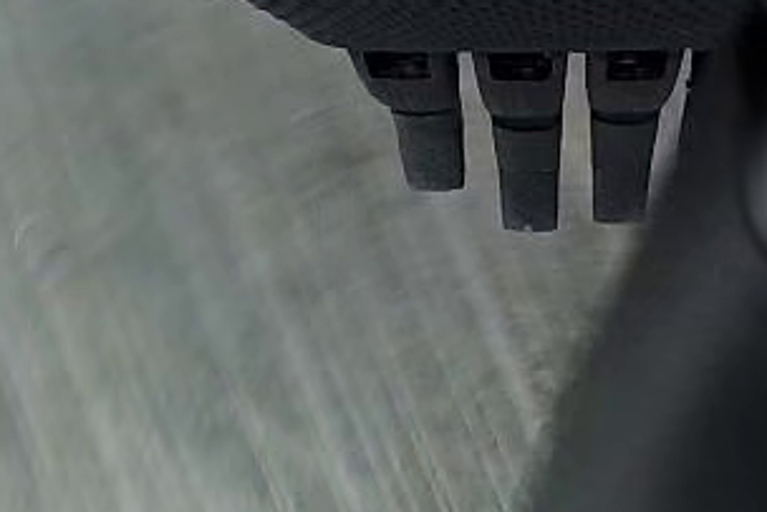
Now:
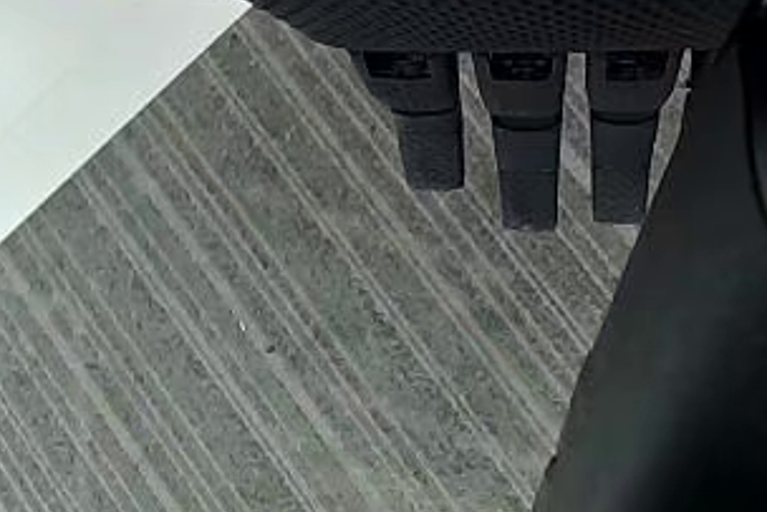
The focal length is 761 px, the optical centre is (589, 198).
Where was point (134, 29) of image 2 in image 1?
out of view
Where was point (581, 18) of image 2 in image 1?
on the gripper
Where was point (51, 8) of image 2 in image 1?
out of view
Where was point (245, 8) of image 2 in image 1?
out of view
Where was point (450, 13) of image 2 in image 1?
on the gripper
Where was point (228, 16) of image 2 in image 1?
out of view
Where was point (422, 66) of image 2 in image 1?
on the gripper
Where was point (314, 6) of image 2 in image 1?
on the gripper
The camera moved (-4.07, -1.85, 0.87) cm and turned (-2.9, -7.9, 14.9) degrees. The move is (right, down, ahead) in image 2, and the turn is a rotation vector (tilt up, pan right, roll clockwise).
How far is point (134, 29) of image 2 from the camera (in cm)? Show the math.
In image 1: out of view, so can't triangulate
Estimated depth ≈ 58.0 cm
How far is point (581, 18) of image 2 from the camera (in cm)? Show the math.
In image 1: it moves with the camera, so can't triangulate
Estimated depth ≈ 7.3 cm
